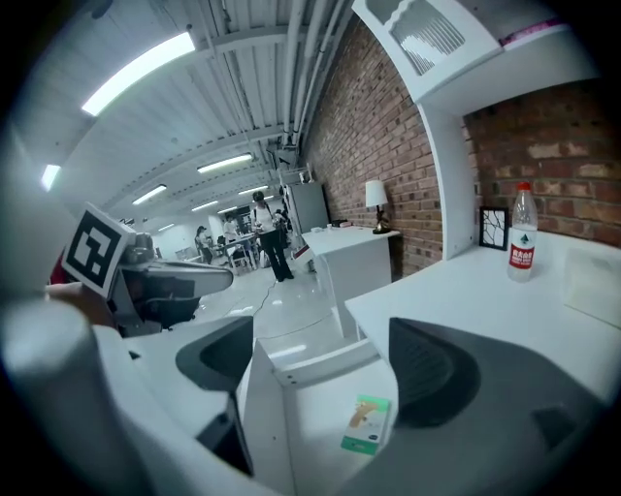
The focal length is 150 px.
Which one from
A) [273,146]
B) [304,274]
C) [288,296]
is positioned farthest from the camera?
[273,146]

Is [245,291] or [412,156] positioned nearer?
[412,156]

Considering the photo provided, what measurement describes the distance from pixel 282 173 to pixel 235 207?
189.3 cm

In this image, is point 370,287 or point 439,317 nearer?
point 439,317

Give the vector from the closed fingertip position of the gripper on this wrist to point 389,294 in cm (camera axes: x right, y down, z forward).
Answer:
(19.1, 6.4, 21.8)

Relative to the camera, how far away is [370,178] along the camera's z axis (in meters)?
1.142

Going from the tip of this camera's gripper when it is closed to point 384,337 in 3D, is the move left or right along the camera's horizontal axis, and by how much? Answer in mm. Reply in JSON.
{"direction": "right", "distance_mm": 128}

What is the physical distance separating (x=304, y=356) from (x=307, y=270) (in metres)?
1.768

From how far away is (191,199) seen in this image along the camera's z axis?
345.1cm

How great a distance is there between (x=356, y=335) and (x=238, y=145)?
13.058ft

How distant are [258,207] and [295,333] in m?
1.793

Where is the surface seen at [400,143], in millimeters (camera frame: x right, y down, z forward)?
(530, -634, 713)

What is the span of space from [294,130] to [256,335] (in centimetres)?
313.2

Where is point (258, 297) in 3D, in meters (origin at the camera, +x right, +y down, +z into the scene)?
(-0.848, 0.787, 2.072)

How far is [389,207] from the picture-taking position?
102.1 centimetres

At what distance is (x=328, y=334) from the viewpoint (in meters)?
1.153

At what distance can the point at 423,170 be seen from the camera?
2.081 ft

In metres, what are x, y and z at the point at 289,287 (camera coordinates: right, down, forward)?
(-0.386, 0.642, 2.217)

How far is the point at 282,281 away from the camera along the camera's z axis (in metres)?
2.497

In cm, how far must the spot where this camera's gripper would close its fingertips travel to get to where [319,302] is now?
167.8

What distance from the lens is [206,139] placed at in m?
2.088

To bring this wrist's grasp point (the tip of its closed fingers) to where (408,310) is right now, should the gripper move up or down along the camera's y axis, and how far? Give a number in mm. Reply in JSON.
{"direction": "down", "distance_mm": 79}

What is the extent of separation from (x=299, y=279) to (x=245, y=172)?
3366mm

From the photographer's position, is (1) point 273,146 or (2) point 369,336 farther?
(1) point 273,146

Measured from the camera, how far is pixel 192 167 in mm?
2695

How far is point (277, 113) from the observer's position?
6.774 feet

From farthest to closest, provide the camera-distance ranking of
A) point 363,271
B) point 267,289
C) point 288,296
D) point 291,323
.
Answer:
point 267,289 → point 288,296 → point 291,323 → point 363,271
